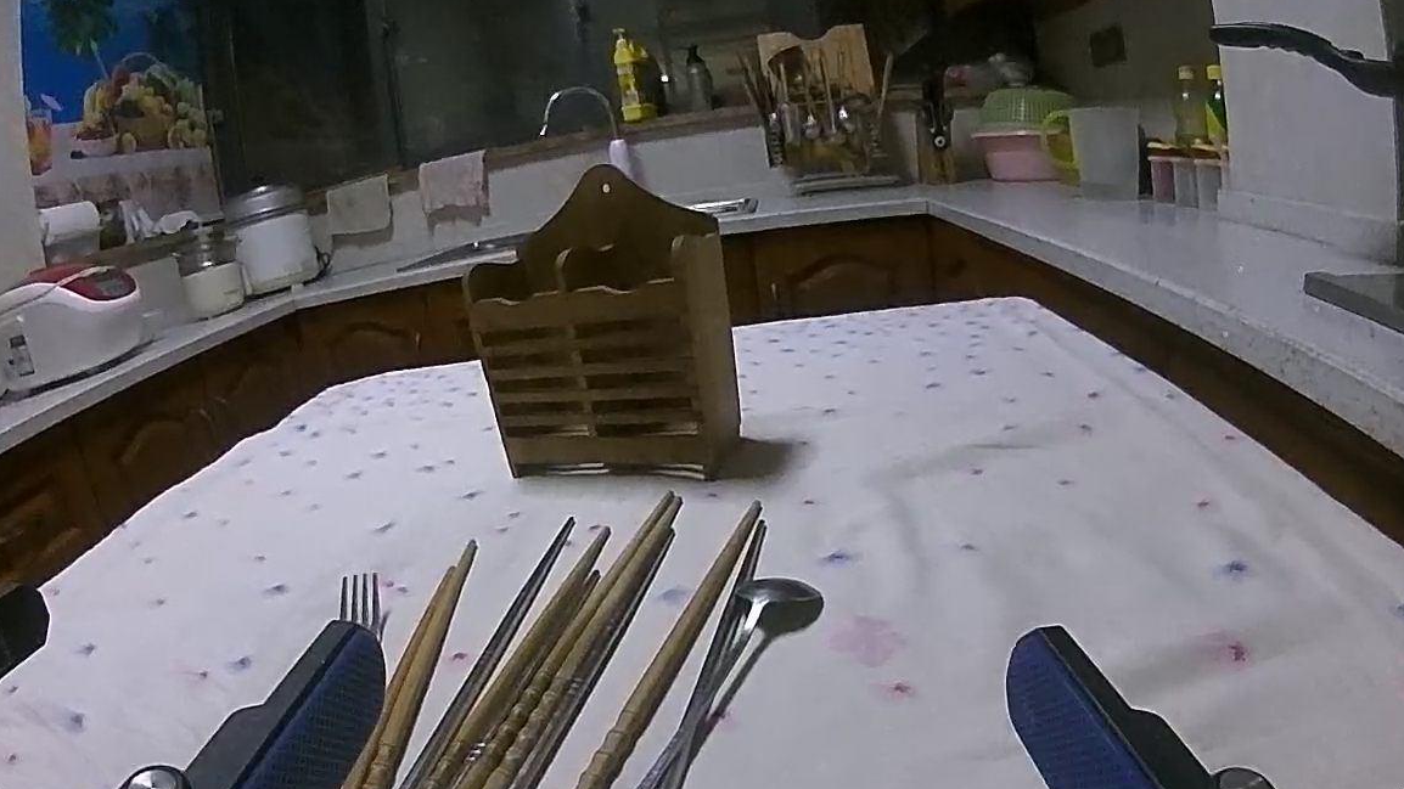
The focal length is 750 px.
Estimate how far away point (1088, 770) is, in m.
0.078
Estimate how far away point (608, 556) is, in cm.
36.2
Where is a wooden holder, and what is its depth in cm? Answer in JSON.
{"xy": [608, 361], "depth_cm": 42.8}
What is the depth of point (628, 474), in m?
0.453
